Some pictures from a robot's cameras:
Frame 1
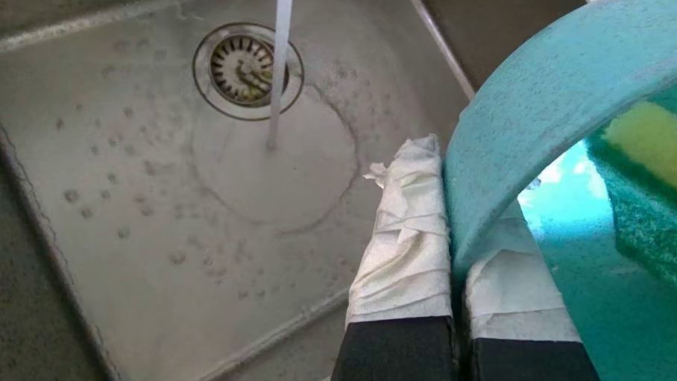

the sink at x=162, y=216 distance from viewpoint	488 mm
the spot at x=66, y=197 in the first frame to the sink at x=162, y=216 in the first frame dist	83 mm
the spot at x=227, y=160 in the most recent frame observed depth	518 mm
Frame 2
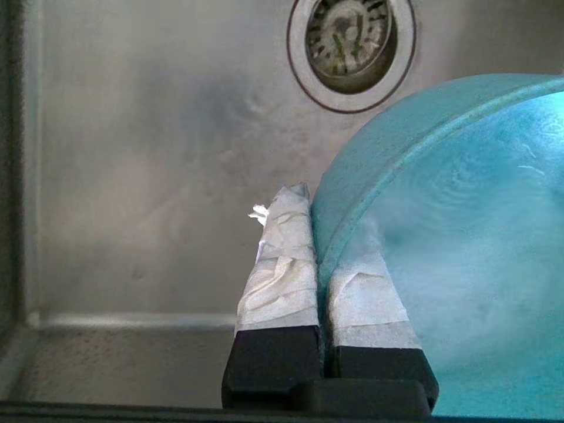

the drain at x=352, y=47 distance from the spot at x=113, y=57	189 mm
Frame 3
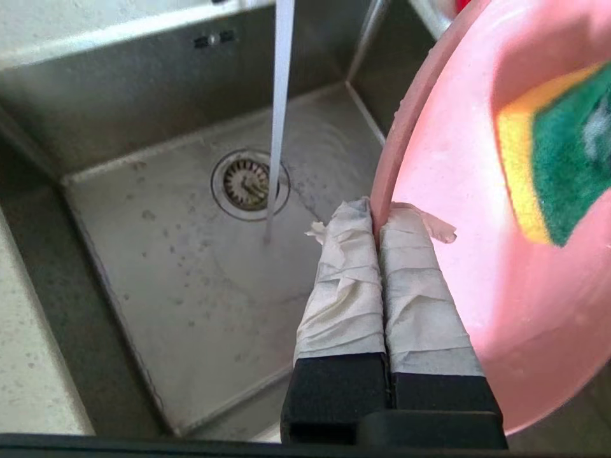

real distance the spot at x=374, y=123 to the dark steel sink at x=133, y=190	397 mm
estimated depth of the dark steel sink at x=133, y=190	599 mm
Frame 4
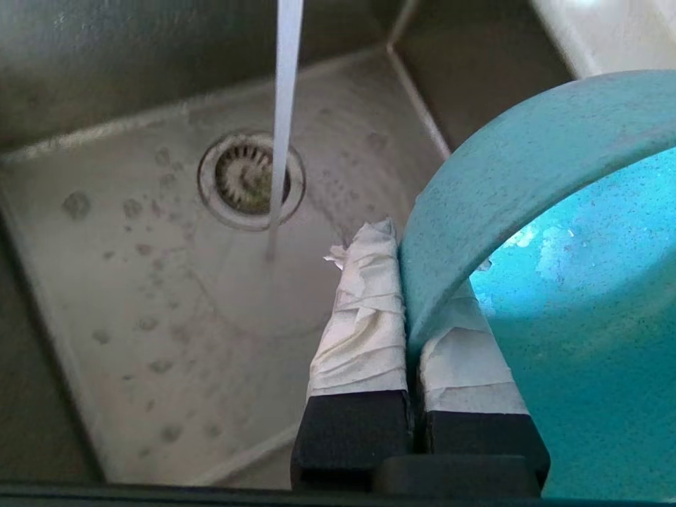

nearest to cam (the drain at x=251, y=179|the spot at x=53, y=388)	the spot at x=53, y=388
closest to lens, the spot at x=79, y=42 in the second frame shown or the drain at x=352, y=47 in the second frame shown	the spot at x=79, y=42 in the second frame shown
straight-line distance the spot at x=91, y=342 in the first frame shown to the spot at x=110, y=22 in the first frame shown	317 mm
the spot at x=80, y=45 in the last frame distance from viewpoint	393 mm
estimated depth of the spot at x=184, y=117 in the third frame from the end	292 mm
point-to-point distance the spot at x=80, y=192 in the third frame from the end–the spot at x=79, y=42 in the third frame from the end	104 mm
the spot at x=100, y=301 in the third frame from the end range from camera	311 mm
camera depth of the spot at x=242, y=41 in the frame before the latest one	531 mm
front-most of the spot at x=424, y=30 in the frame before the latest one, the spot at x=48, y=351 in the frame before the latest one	the spot at x=48, y=351 in the frame before the latest one
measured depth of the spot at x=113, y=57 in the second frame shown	262 mm
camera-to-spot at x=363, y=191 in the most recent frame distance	546 mm
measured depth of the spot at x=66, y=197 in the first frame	473 mm
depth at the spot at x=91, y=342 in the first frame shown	446 mm
